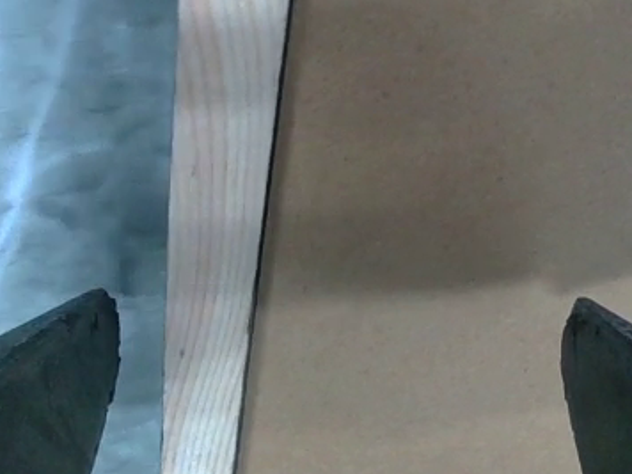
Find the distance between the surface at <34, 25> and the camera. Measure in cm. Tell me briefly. 12.8 cm.
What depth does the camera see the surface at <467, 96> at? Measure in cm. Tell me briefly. Looks like 13.9 cm.
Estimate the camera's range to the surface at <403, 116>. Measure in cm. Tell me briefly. Close to 14.1 cm.
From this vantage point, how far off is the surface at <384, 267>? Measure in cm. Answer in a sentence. That's 16.0 cm.
